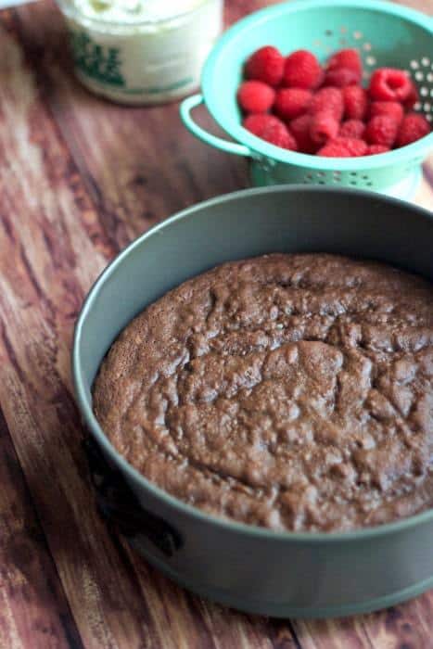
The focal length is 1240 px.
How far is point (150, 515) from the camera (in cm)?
42.9
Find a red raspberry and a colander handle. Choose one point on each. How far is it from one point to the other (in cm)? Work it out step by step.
Red raspberry: at (271, 131), depth ≈ 55.5 cm
Colander handle: at (205, 133), depth ≈ 53.7 cm
Gap across the image ≈ 3.0 cm
Depth gap = 55.5 − 53.7 = 1.8 cm
Total distance = √(gap across the image² + depth gap²) = √(3.0² + 1.8²) = 3.5 cm
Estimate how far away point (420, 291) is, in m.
0.503
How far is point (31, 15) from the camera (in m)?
0.684
